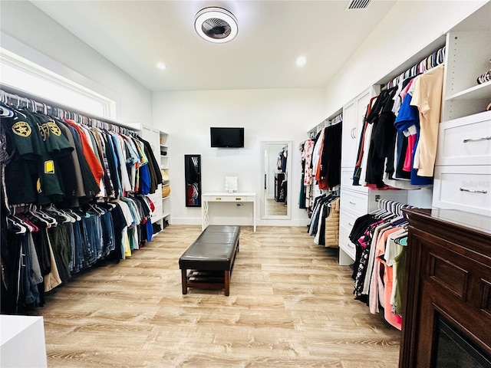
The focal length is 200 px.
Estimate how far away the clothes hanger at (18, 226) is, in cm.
154.6
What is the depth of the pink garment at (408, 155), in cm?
128.8
